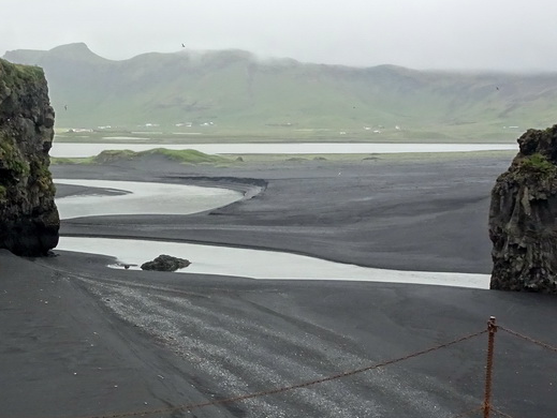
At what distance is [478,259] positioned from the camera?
3873 cm

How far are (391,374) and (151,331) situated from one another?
24.2 feet

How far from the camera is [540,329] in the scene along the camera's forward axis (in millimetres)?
24867

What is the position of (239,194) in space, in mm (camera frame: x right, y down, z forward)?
(-3399, -1241, 72040)

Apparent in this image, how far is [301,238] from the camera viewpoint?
45801 mm

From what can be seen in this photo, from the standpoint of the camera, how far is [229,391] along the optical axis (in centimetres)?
1962

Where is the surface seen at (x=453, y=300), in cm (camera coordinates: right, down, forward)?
(586, 309, 2786)

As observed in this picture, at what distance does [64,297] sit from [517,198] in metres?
16.6

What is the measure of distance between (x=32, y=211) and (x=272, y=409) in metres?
21.5

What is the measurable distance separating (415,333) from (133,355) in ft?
27.9

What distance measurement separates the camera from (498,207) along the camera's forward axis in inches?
1228

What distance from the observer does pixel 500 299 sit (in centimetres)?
2823

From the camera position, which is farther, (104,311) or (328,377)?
(104,311)

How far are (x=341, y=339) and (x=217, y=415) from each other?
6.86 meters

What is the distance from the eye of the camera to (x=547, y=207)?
29780 mm

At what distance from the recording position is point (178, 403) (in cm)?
1823

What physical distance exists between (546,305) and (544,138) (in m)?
7.02

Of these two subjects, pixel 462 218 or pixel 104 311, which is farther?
pixel 462 218

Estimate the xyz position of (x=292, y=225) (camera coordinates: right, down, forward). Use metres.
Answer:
(0.84, 1.05, 50.93)

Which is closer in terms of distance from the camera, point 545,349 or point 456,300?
point 545,349

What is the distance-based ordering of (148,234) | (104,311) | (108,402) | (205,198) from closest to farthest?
(108,402) < (104,311) < (148,234) < (205,198)

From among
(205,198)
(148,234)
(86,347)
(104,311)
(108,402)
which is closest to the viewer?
(108,402)

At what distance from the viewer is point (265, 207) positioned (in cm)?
5978
